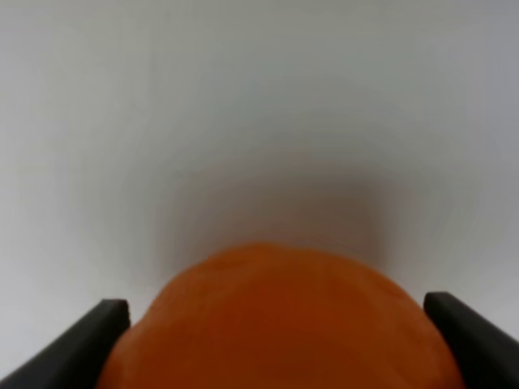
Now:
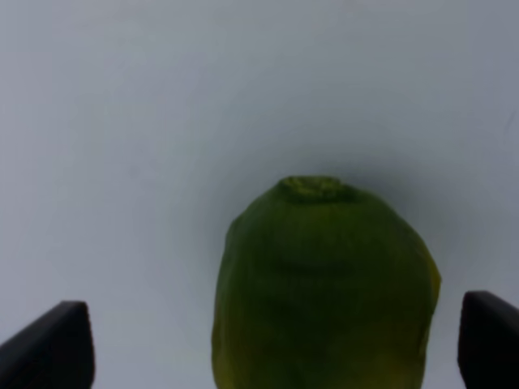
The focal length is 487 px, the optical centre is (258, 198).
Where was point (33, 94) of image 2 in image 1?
out of view
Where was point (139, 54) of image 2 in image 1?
out of view
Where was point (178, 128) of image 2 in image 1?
out of view
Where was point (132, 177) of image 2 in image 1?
out of view
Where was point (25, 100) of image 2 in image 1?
out of view
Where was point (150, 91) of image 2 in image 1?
out of view
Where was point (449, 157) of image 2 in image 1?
out of view
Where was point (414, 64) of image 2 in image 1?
out of view
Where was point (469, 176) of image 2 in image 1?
out of view
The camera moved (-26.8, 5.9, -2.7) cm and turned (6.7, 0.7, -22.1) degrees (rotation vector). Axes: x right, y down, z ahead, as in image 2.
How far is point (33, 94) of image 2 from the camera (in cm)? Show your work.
Match in image 1: out of view, so can't triangulate
Depth ≈ 17.1 cm
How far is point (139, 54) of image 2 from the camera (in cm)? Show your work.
Match in image 1: out of view, so can't triangulate
Depth ≈ 16.9 cm
